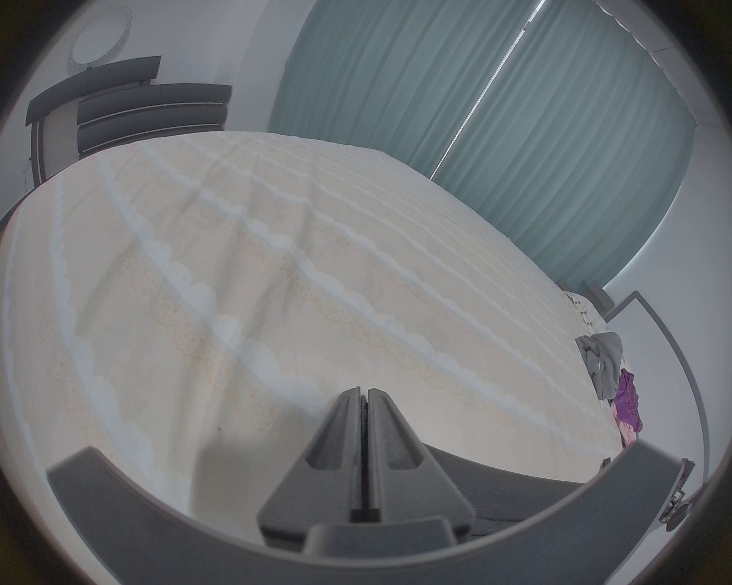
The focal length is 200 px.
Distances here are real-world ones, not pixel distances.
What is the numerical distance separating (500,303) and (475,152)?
1.303 meters

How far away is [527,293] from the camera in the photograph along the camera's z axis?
398 millimetres

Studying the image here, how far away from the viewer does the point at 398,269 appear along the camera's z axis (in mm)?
205

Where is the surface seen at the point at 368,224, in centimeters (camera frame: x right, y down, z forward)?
(0.4, -8.6, 24.3)

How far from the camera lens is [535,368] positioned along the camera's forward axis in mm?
201

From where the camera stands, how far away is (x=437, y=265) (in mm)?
252

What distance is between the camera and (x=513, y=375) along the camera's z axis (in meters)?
0.173

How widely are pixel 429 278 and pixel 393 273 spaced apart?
0.171 feet

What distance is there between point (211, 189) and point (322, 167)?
0.232 metres

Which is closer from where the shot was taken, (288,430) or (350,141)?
(288,430)

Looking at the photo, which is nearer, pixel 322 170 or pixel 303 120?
pixel 322 170

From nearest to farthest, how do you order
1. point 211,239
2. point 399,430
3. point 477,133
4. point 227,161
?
point 399,430, point 211,239, point 227,161, point 477,133

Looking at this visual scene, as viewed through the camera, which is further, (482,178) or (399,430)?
(482,178)

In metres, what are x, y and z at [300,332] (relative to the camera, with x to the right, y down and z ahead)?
(-0.039, 0.024, 0.115)

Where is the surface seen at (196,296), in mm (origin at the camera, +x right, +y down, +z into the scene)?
(-100, 3, 96)

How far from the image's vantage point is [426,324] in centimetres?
16.8

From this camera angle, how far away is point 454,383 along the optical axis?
0.450 ft

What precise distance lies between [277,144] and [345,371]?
0.483 m

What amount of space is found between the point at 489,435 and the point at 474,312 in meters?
0.138

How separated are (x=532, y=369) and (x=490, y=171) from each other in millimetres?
1388

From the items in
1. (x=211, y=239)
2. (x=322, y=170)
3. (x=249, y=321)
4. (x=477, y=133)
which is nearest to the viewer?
(x=249, y=321)

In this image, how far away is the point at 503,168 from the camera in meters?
1.004

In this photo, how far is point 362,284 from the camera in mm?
166
